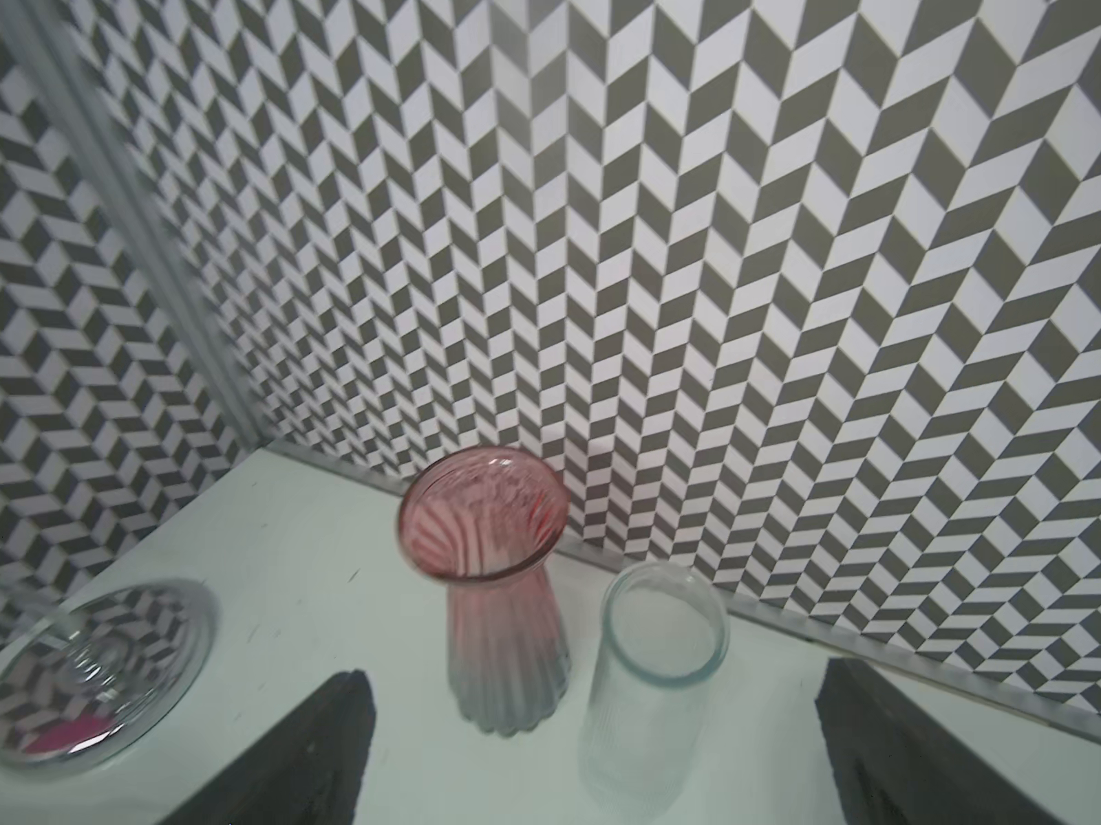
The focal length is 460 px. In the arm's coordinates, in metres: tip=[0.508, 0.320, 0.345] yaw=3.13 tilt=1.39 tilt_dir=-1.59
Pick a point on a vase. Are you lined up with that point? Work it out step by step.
Vase: at (484, 508)
Where the gripper would land if lowered straight down: below the picture
Offset right in the picture ≈ -0.039 m
Offset up in the picture ≈ 0.156 m
Picture right, in the arm's axes = (cos(yaw), sin(yaw)) = (cos(3.13), sin(3.13)) = (-1.000, 0.012)
Picture up, in the arm's axes = (-sin(yaw), cos(yaw)) = (-0.012, -1.000)
Move = offset right · picture right + offset up · picture up = -0.039 · (-1.000, 0.012) + 0.156 · (-0.012, -1.000) = (0.037, -0.156) m
Target = tip + move = (0.508, 0.320) + (0.037, -0.156) = (0.545, 0.164) m
Distance to move = √(0.037² + (-0.156)²) = 0.160 m
Lined up (within 0.02 m)? 0.160 ≥ 0.02, so no
